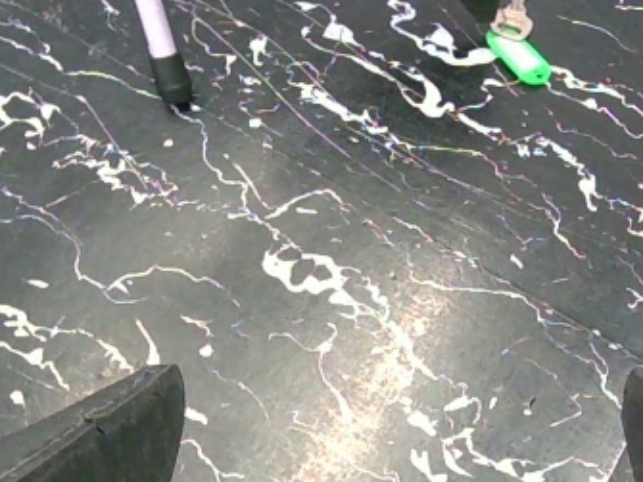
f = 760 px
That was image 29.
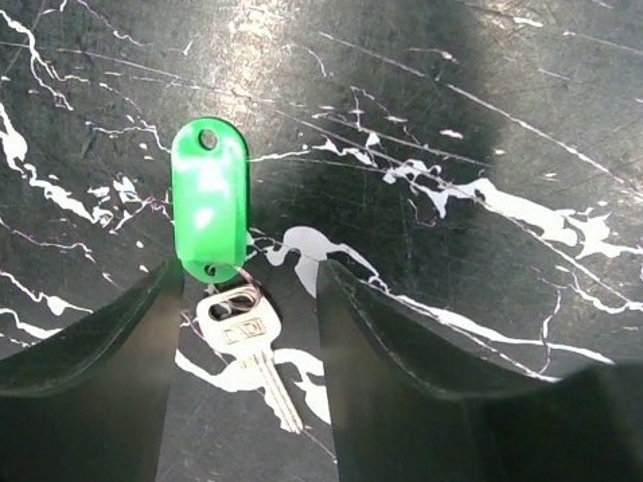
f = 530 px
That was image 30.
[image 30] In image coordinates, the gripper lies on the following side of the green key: right.
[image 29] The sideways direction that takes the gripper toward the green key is right.
